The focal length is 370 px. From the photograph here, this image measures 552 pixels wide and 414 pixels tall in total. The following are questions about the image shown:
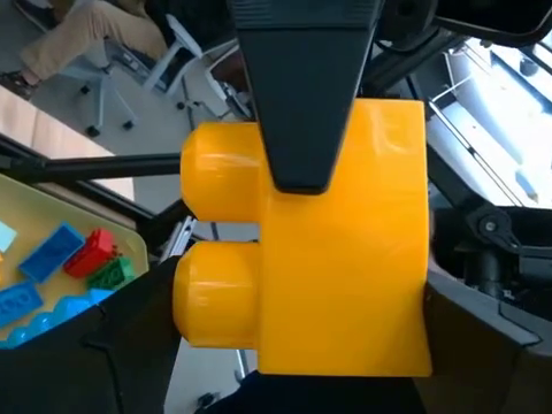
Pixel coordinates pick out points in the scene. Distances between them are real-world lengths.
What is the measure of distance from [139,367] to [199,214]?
0.04 m

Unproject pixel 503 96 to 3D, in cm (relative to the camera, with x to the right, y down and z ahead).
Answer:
(250.5, -122.7, 424.1)

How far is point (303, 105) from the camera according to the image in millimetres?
83

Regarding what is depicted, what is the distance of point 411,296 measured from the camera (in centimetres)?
8.7

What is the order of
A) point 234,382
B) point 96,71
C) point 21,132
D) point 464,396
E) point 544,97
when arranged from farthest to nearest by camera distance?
point 544,97 → point 96,71 → point 234,382 → point 21,132 → point 464,396

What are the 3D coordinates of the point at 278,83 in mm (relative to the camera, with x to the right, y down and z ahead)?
(1, -28, 83)

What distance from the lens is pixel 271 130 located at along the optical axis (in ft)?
0.27

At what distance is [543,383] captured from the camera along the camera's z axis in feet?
0.18

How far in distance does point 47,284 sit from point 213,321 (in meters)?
0.41

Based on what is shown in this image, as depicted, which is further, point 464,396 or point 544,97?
point 544,97

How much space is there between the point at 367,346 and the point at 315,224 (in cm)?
3.0

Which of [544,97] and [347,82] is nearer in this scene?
[347,82]

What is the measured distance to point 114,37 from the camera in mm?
1801

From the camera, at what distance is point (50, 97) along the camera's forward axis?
74.54 inches

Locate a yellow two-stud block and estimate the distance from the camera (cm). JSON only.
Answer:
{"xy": [345, 231], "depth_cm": 8.7}

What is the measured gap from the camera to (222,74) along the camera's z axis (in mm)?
3137

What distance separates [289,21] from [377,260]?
5.8 cm

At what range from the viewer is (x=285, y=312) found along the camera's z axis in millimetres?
85
